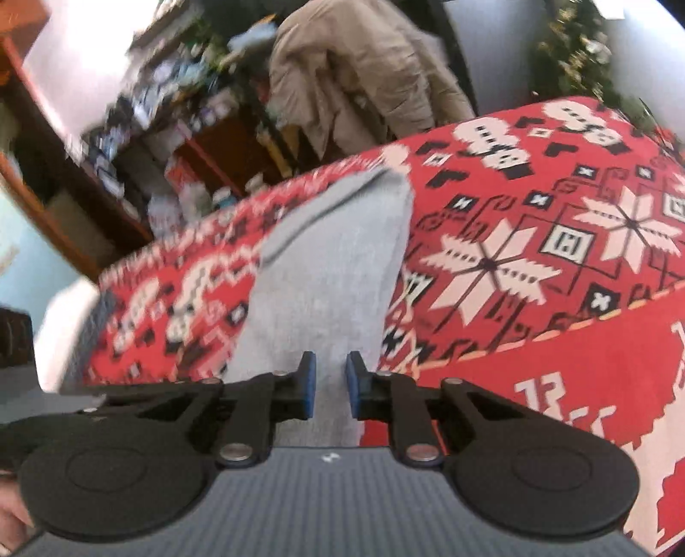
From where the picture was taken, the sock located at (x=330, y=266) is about twenty-one centimetres away.
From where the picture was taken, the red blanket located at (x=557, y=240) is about eighteen centimetres away.
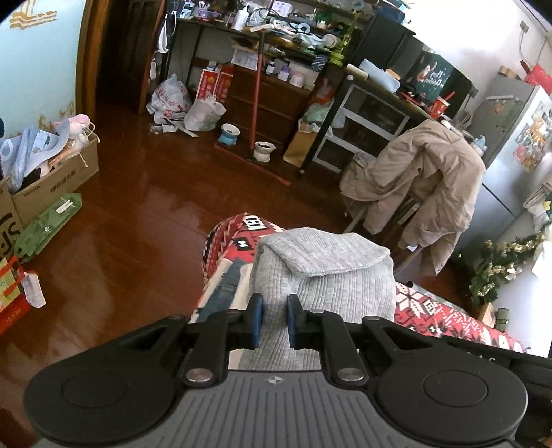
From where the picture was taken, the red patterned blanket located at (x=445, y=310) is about forty-seven centimetres away.
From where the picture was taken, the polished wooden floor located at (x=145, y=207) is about one hundred two centimetres away.
